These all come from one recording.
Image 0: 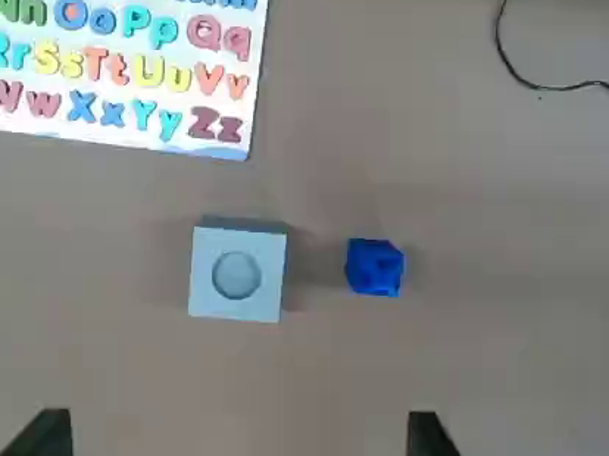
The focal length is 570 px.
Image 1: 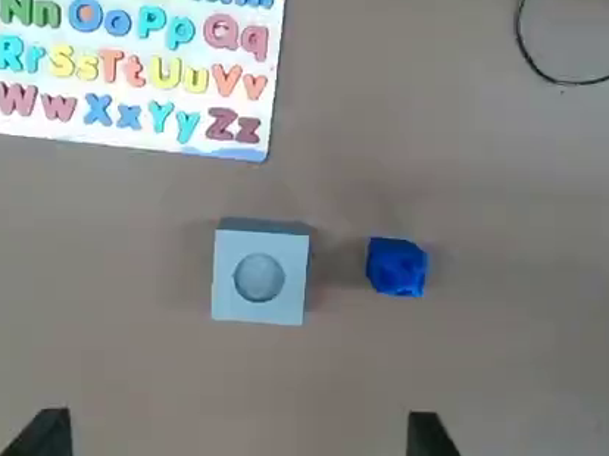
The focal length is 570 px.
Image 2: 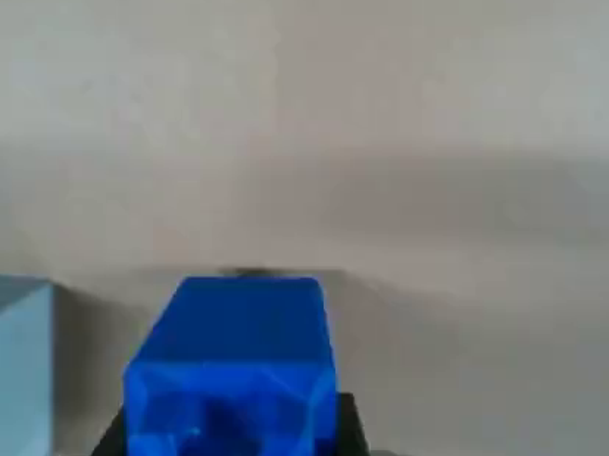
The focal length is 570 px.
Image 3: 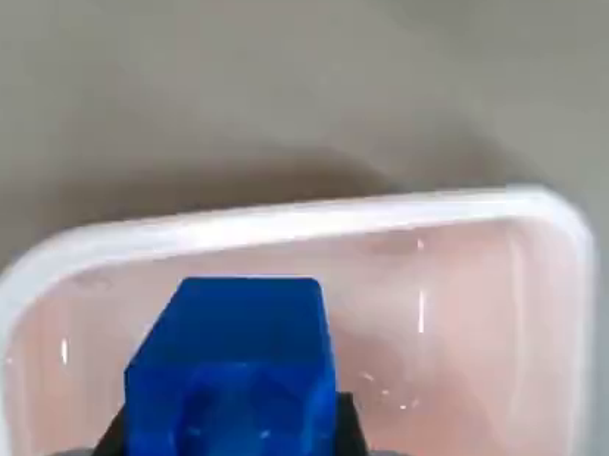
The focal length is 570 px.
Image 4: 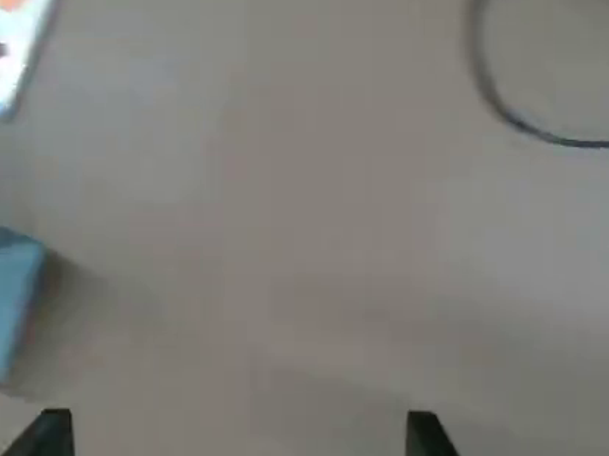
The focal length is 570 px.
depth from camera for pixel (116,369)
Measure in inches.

About 13.8 in.

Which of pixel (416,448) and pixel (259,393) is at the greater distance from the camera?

Pixel (259,393).

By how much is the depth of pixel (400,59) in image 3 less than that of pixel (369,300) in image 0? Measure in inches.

9.1 in.

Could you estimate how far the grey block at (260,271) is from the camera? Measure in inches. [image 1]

About 22.1 in.

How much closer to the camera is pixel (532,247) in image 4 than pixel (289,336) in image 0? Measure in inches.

11.4 in.

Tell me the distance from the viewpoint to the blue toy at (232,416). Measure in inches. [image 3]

About 4.5 in.

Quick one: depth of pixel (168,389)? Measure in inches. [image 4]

About 13.9 in.

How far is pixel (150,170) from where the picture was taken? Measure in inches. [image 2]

About 8.1 in.

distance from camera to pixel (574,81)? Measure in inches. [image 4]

About 14.1 in.

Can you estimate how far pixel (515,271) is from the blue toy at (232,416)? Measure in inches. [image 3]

About 11.7 in.

